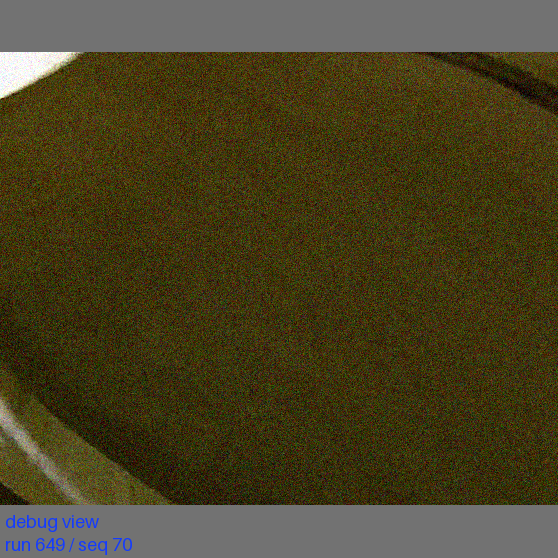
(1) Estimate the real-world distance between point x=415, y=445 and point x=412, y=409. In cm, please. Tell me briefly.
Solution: Straight line: 1.6cm.
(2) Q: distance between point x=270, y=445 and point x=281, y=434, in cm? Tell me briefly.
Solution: Around 0.7cm, point to point.
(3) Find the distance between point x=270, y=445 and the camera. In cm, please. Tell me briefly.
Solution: Around 22.8cm.
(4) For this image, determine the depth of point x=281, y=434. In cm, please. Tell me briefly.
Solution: Point x=281, y=434 sits about 23.0cm away.
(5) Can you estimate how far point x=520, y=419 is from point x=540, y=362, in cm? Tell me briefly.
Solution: I get 3.4cm.
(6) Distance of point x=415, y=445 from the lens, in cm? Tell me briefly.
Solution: Somewhere near 22.8cm.
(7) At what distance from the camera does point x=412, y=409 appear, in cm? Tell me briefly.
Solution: Roughly 23.7cm.
